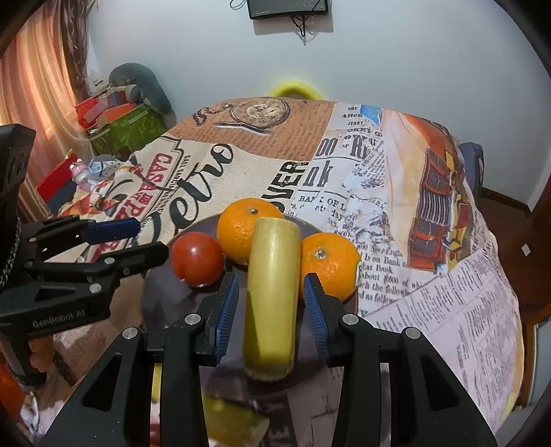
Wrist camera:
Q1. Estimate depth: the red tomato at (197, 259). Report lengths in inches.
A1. Close to 6.6 inches.

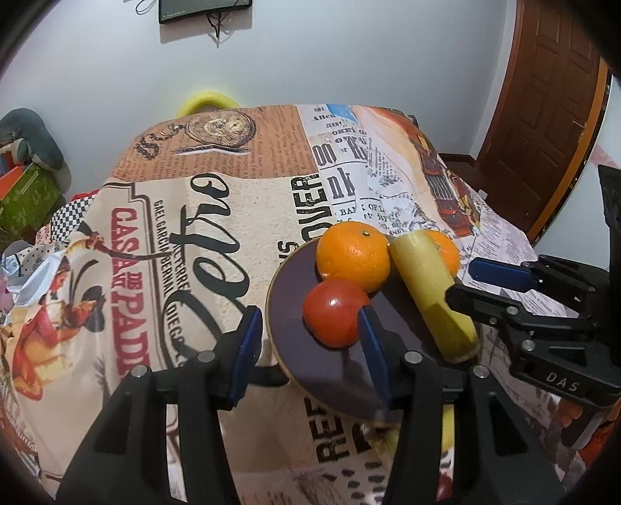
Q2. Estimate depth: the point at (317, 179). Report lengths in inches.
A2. Close to 12.7 inches.

